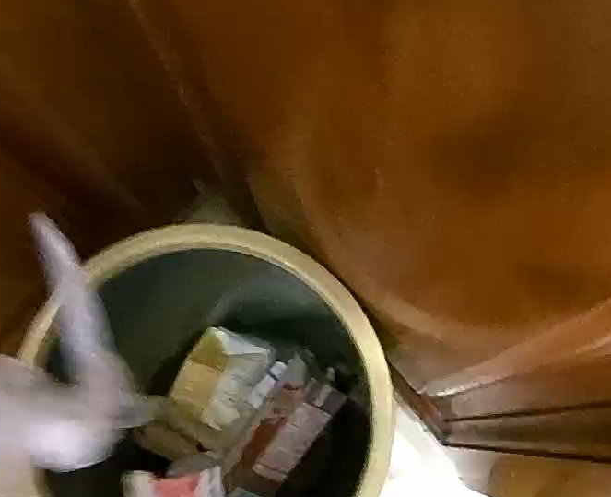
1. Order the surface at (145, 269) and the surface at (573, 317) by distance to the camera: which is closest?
The surface at (573, 317) is nearer.
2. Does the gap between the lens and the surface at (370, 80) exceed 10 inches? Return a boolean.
False
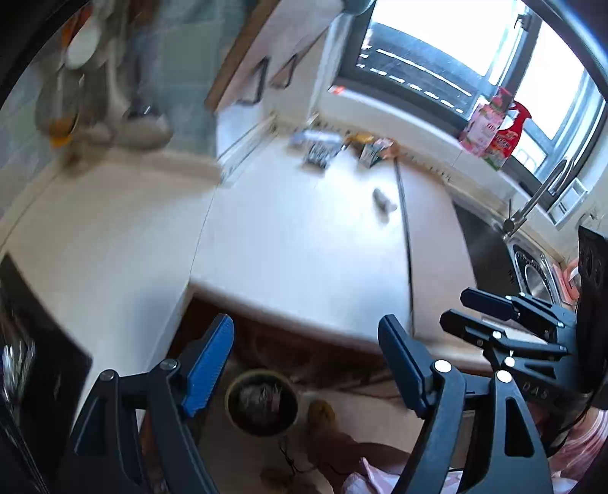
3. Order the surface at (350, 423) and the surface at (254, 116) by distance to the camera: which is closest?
The surface at (254, 116) is nearer.
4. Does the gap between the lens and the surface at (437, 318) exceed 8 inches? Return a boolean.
True
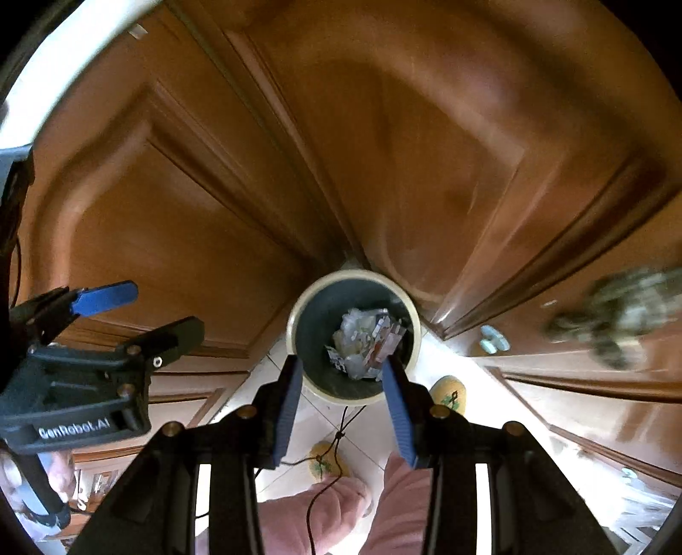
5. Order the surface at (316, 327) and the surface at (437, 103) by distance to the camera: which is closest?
The surface at (437, 103) is nearer.
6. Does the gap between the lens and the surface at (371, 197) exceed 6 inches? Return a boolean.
True
